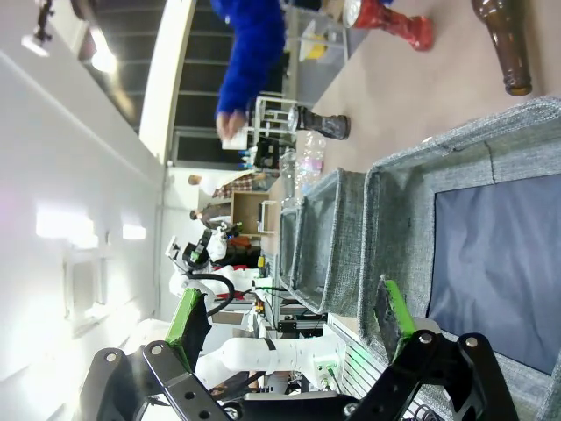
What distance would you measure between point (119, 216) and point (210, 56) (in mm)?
3928

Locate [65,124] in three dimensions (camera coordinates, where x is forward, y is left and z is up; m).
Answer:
(2.265, 1.880, 0.810)

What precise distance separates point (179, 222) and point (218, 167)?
1.274 meters

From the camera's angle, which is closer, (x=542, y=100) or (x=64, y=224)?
(x=542, y=100)

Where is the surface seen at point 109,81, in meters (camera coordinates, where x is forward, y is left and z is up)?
(3.978, 2.551, 2.014)

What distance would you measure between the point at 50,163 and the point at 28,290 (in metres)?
1.028

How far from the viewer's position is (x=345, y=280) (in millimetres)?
425

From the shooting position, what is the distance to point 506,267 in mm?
238

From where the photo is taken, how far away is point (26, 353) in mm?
1587

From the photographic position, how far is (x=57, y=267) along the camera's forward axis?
2.221 m

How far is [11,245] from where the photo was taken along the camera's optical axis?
1.613 metres

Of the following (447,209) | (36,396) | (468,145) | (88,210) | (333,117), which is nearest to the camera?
(468,145)

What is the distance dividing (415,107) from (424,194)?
5.23 inches

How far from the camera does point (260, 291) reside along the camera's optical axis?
2.428 metres

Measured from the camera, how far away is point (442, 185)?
0.337 meters

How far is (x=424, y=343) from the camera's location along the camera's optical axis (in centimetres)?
9.6

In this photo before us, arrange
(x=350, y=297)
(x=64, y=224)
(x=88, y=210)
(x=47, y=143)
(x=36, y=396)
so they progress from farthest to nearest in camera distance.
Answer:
(x=88, y=210) > (x=64, y=224) > (x=47, y=143) > (x=36, y=396) > (x=350, y=297)

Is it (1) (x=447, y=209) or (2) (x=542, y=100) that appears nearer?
(2) (x=542, y=100)

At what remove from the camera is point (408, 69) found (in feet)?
1.383

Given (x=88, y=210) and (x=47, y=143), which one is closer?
(x=47, y=143)

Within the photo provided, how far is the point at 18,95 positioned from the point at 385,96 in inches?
91.54

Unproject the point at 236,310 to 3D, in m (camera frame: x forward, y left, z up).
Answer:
(3.055, 0.446, -0.924)

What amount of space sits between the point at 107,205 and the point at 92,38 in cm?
275.6
